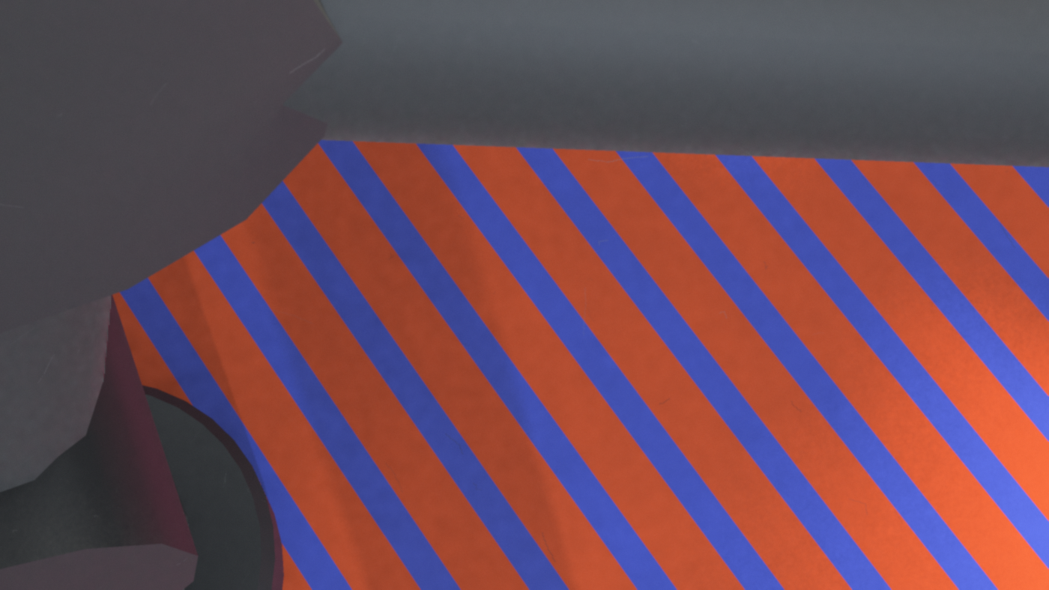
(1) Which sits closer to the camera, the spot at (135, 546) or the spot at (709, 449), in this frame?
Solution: That would be the spot at (135, 546).
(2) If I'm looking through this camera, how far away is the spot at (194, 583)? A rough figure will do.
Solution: That's 532 mm.
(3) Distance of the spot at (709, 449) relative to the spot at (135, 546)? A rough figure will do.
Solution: They're about 277 mm apart.
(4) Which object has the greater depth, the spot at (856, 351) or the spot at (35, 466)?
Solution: The more distant is the spot at (856, 351).
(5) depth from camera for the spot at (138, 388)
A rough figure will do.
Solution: It's about 396 mm away.
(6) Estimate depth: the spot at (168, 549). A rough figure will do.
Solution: The camera is 371 mm from the spot at (168, 549).
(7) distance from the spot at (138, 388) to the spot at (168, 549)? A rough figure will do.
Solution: roughly 45 mm
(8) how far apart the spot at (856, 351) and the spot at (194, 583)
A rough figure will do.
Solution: They're about 252 mm apart.
